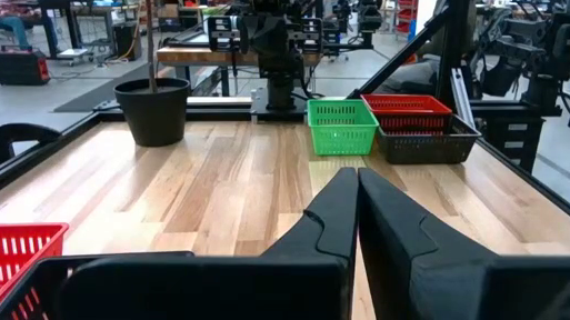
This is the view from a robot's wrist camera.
- TCP delta to the red basket at (9, 247): 12 inches to the left, 6 inches down, 7 inches forward
